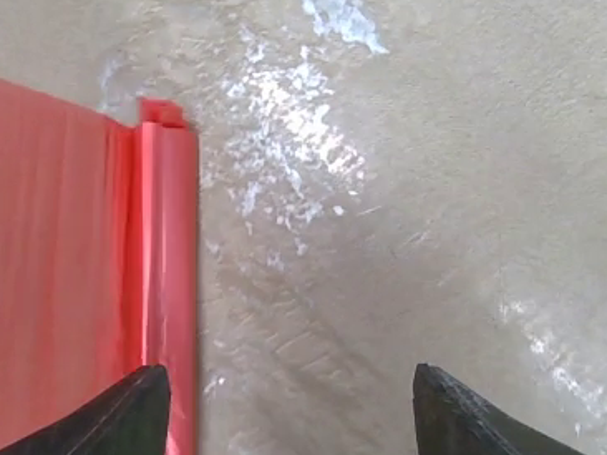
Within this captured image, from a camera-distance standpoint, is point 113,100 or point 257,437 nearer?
point 257,437

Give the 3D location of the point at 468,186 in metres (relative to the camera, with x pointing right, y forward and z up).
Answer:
(0.048, 0.192, 0.011)

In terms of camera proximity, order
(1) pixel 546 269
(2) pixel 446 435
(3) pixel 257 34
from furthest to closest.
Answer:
1. (3) pixel 257 34
2. (1) pixel 546 269
3. (2) pixel 446 435

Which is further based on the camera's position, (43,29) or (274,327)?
(43,29)

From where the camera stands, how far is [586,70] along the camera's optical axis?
18.9 cm

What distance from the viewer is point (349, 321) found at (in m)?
0.19

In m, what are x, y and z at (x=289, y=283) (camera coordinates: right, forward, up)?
(-0.004, 0.199, -0.017)

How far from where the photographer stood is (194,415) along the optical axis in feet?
0.66

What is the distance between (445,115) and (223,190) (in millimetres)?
71

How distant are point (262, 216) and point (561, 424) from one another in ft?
0.35

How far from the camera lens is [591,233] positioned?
0.18 meters

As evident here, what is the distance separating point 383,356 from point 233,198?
6.7 centimetres

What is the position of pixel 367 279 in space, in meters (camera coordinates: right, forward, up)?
(0.019, 0.194, -0.016)

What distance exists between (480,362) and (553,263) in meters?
0.04

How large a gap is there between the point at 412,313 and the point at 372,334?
0.01 m

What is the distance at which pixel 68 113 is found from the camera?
0.20 m

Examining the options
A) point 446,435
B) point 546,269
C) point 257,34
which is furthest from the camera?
point 257,34

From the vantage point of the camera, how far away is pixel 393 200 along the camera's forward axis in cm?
19.6

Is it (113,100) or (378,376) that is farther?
(113,100)

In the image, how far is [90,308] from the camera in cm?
19.0

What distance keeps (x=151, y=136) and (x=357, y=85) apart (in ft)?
0.21

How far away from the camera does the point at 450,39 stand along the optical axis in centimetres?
19.8

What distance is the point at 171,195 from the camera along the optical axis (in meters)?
0.20
